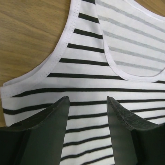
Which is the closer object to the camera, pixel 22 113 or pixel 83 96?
pixel 22 113

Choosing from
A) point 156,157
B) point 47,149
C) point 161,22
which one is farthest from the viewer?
point 161,22

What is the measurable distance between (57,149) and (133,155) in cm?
6.0

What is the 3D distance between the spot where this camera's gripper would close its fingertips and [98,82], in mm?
47

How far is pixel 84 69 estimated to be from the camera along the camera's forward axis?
178 millimetres

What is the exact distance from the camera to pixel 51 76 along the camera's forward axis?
0.159 metres

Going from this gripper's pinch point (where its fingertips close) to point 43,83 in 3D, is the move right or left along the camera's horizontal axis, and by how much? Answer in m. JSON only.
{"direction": "left", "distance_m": 0.050}

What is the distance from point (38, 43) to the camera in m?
0.149

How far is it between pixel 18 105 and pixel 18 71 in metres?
0.036

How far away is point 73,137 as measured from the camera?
0.183m

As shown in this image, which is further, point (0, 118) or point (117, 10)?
point (117, 10)

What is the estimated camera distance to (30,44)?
0.146 meters

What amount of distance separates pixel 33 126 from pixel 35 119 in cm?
1.6

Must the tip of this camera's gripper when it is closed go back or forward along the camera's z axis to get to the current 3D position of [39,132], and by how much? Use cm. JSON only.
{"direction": "back", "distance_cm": 8.0}

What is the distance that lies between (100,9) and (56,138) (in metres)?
0.165

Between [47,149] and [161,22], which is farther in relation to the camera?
[161,22]

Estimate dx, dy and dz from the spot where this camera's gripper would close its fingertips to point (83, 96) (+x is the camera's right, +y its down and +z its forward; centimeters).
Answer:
(-0.5, 0.1, 3.2)

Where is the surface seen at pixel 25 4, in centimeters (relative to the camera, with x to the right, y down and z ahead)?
(-5.7, -7.8, 14.0)

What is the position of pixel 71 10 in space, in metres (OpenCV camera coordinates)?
(-0.012, -0.083, 0.155)

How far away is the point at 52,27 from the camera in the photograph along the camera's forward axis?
154mm

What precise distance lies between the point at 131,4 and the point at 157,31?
75 mm

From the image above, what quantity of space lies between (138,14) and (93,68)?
0.397ft

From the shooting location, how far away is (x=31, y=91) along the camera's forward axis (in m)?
0.152

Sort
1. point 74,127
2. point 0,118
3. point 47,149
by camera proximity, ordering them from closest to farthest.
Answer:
point 47,149, point 0,118, point 74,127

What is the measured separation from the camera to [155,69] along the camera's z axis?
0.246 m

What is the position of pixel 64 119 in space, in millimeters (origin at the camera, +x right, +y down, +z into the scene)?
(-16, 34, 124)

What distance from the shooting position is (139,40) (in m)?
0.218
